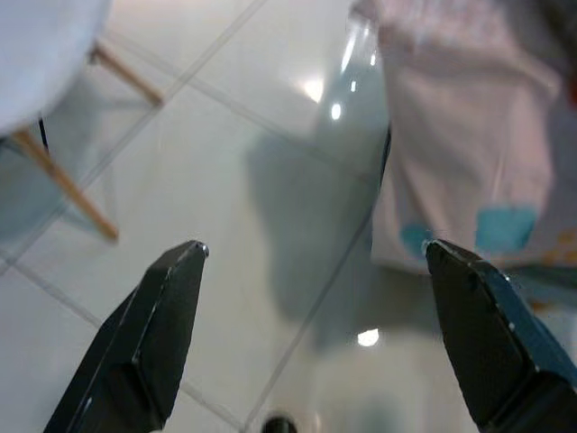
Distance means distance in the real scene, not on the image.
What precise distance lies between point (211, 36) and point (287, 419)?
99.3 cm

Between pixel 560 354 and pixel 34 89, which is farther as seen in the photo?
pixel 34 89

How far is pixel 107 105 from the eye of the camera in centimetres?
92.0

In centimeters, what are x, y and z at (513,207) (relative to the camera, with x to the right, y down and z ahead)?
(21.0, -0.1, 34.7)

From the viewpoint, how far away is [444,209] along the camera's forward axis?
1.247ft

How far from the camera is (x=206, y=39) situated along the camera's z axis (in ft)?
3.42

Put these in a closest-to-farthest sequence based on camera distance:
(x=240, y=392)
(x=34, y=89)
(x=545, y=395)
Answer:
(x=545, y=395)
(x=34, y=89)
(x=240, y=392)

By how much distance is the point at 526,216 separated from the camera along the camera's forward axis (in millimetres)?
346

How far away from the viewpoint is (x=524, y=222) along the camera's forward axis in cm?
34.7

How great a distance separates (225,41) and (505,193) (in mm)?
928

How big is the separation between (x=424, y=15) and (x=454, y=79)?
87mm

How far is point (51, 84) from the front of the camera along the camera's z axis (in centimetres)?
45.7

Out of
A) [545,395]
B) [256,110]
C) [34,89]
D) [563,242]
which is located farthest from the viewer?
[256,110]

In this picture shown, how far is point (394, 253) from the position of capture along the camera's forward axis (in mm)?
433

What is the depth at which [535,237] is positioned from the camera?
0.35 metres

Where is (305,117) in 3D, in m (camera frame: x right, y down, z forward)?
(0.031, -0.239, 0.951)

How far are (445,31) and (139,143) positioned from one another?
73.2cm

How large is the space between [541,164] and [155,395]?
1.248 feet

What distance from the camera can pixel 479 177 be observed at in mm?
359

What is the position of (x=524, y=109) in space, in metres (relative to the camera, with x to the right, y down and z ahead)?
(0.221, -0.095, 0.348)

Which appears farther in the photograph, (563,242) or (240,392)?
(240,392)

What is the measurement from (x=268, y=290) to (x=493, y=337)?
0.73m

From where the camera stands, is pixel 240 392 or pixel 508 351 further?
pixel 240 392
